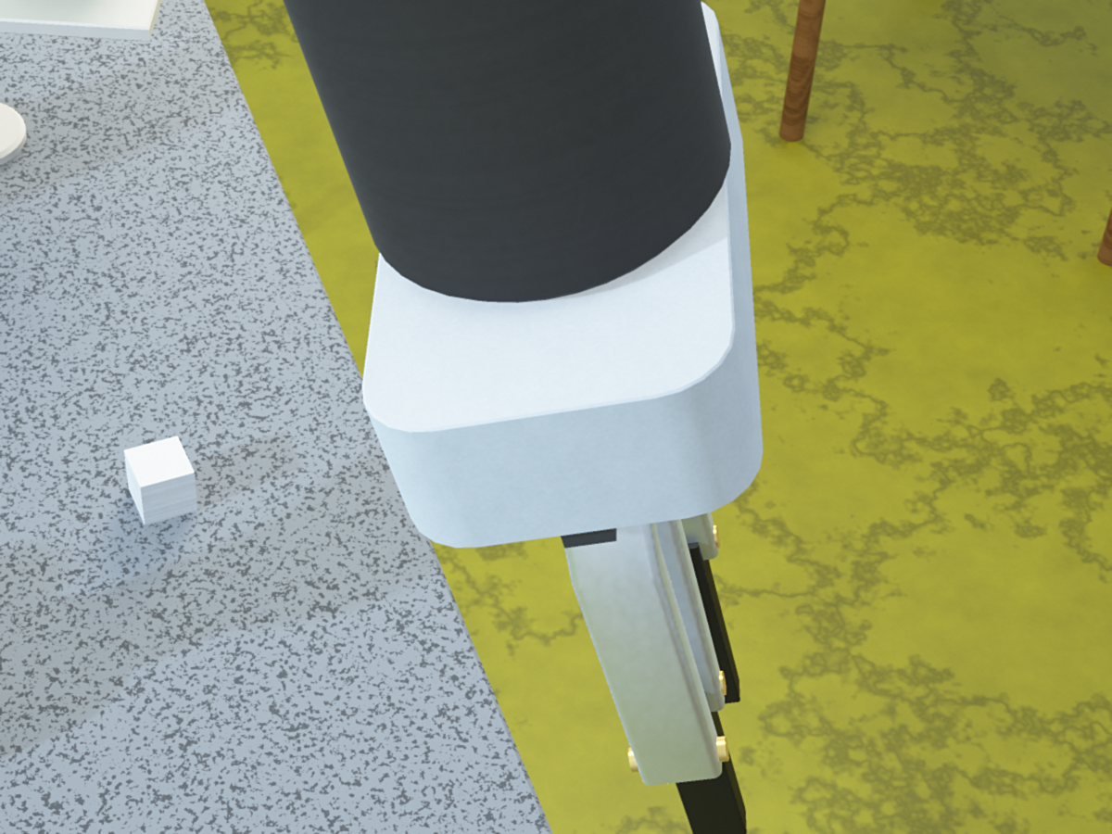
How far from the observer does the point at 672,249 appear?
316 millimetres

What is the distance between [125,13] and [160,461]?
228 mm

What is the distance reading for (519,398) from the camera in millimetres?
300

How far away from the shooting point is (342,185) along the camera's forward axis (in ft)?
7.38

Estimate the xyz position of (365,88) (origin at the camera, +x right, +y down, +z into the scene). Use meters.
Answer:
(-0.026, -0.045, 0.291)

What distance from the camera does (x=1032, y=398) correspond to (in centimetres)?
206.2

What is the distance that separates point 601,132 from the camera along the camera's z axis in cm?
29.3

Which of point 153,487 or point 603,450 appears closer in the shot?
point 603,450

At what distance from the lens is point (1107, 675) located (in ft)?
5.94

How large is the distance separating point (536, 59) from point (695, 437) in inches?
2.32

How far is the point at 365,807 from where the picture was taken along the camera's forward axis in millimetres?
778

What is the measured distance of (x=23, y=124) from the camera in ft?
3.48

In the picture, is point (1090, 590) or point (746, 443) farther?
point (1090, 590)

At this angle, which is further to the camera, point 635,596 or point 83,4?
point 83,4

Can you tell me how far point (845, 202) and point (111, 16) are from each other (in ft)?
4.62

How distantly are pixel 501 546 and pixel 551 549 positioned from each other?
0.148ft

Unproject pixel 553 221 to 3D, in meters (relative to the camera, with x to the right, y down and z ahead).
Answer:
(0.000, -0.028, 0.300)

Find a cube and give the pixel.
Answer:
(160, 480)
